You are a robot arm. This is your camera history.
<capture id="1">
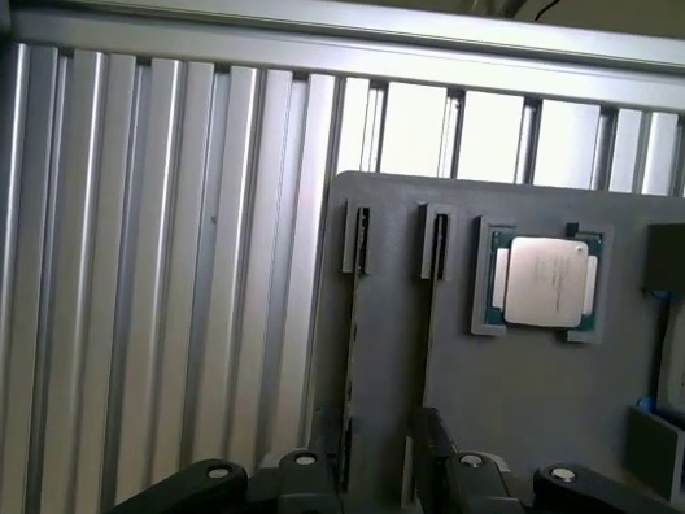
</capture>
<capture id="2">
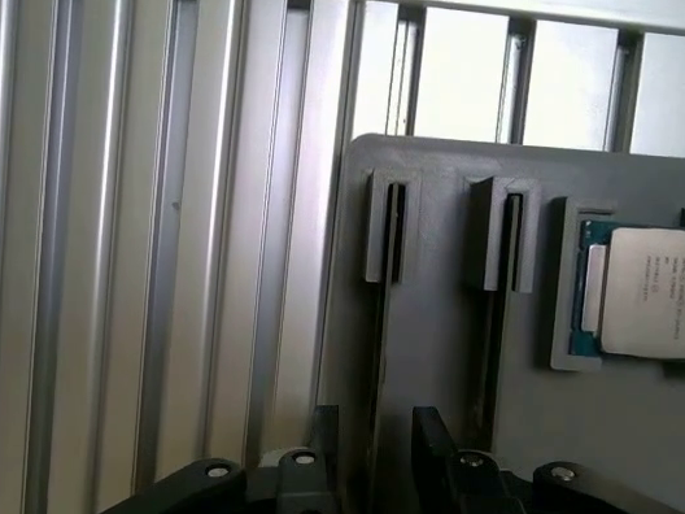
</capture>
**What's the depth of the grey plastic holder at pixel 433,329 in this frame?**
About 17.8 cm.

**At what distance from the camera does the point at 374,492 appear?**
About 17.3 cm.

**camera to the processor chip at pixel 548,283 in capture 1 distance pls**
About 24.4 cm.

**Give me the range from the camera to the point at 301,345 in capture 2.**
About 18.4 cm.

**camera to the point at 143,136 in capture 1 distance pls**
About 26.4 cm.

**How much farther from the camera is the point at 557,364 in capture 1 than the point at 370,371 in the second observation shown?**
7.8 cm.

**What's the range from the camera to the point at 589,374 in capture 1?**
About 25.8 cm.

